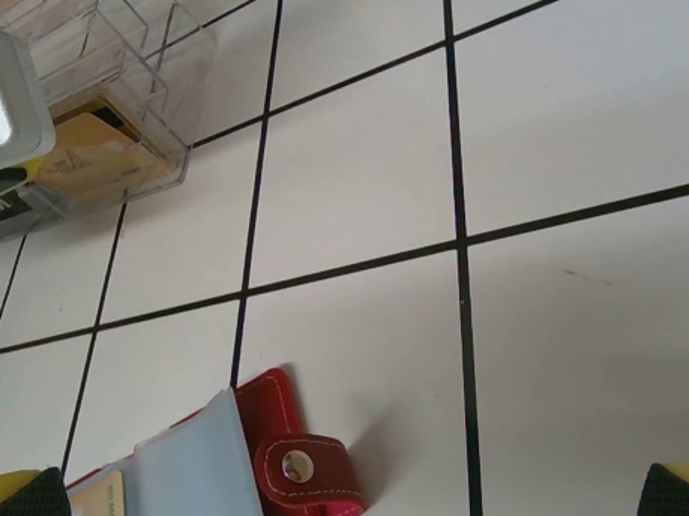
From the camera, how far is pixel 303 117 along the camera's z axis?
0.289m

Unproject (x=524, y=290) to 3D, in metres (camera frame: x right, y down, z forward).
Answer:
(0.058, 0.010, 0.192)

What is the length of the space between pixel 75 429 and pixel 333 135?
0.609 ft

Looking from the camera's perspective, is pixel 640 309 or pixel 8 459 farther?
pixel 8 459

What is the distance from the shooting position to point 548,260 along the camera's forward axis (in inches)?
7.55

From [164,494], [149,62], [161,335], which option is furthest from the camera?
[149,62]

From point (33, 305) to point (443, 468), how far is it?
0.274 meters

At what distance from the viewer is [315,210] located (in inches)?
10.13

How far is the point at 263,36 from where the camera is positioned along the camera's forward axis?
338 millimetres

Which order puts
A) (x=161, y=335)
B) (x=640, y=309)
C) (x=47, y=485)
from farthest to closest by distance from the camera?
(x=161, y=335) > (x=640, y=309) > (x=47, y=485)

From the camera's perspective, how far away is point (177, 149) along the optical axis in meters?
0.319

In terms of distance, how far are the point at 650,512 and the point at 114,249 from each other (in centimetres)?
29.7

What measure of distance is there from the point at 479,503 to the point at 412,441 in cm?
2.9

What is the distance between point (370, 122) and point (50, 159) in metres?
0.177

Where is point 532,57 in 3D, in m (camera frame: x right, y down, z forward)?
(0.072, -0.077, 0.231)

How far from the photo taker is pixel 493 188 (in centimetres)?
21.5

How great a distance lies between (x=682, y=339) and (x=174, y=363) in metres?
0.198

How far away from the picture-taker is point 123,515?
0.225 metres

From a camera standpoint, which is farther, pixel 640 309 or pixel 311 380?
pixel 311 380

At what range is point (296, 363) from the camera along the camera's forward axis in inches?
8.94

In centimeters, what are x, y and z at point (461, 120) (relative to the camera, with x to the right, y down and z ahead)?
(4.6, -5.4, 23.6)

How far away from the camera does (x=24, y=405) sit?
1.013ft

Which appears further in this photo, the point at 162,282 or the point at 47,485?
the point at 162,282
